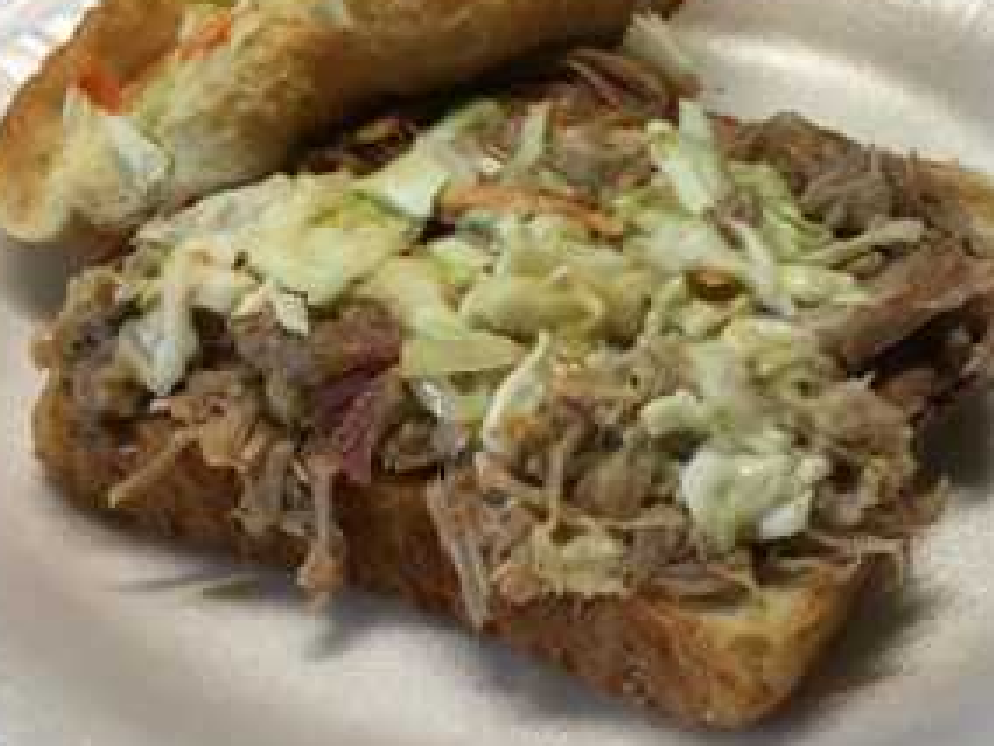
The toasted bread slice at pixel (568, 635) sits thirty-five centimetres from the camera.
Relative to the camera, the open-faced sandwich at pixel (554, 376) sits at a depth of thirty-five centimetres.
Along the camera's viewing axis, the shredded pork at pixel (593, 404) is thirty-four centimetres out.
Between the spot at pixel (771, 495) and the spot at pixel (904, 75), the more distant from the lens is the spot at pixel (904, 75).
The direct distance between the open-faced sandwich at pixel (554, 376) and the toasted bread slice at pixel (568, 635) works out to three centimetres.
The distance between the lens and the spot at pixel (502, 64) is forty-two centimetres.
Relative to the camera, the spot at pixel (624, 12) sits at a depth of forty-three centimetres.
